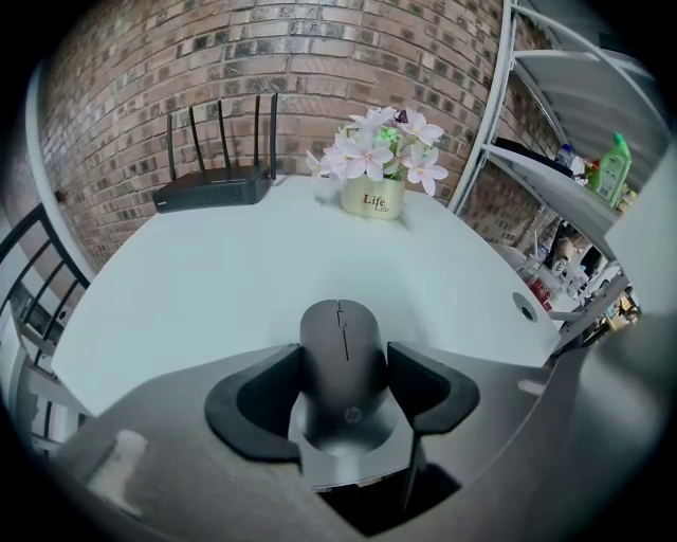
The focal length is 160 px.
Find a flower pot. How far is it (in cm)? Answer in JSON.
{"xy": [367, 198], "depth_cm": 27.3}
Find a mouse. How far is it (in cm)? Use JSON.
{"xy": [344, 369], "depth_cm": 9.7}
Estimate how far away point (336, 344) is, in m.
0.106
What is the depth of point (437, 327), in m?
0.145
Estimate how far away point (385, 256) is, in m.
0.218
